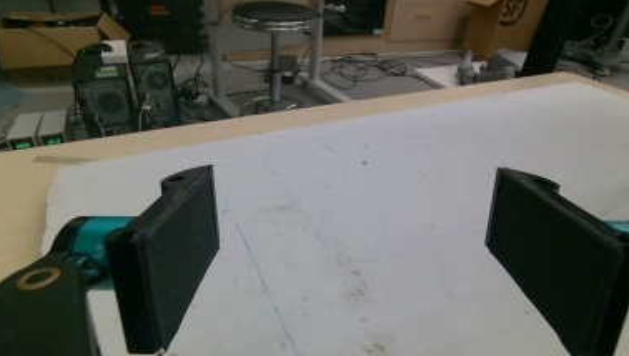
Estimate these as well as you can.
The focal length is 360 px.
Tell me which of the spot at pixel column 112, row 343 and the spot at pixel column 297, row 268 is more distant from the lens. The spot at pixel column 297, row 268.
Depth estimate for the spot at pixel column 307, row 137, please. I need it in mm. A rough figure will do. 403 mm.
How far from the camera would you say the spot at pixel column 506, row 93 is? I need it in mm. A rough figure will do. 581 mm.
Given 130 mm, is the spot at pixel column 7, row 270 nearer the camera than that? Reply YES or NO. NO.
